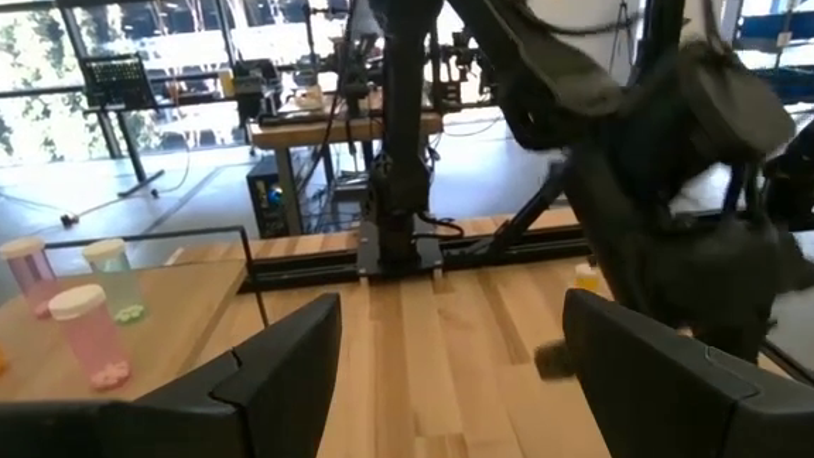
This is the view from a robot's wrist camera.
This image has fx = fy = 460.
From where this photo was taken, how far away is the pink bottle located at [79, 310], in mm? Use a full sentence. The distance between the lens and the pink bottle located at [79, 310] is 256 mm.
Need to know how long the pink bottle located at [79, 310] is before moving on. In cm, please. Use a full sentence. The longest visible dimension of the pink bottle located at [79, 310] is 6.7 cm.
